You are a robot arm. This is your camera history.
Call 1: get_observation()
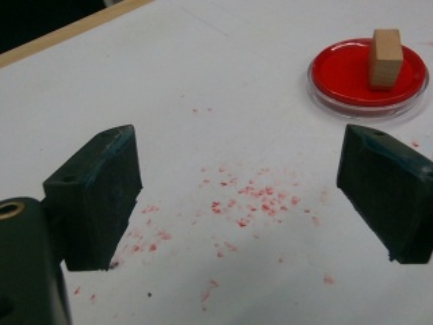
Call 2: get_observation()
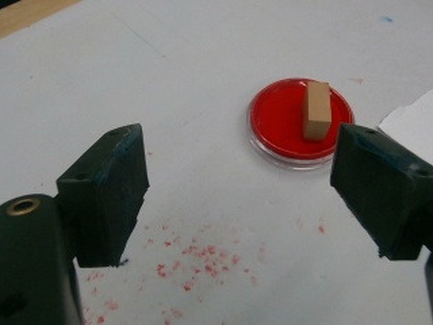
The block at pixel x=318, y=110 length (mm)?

41 millimeters.

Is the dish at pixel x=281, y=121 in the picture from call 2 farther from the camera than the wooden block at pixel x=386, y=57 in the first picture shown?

Yes.

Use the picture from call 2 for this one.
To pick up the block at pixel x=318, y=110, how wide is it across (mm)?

17 millimeters.

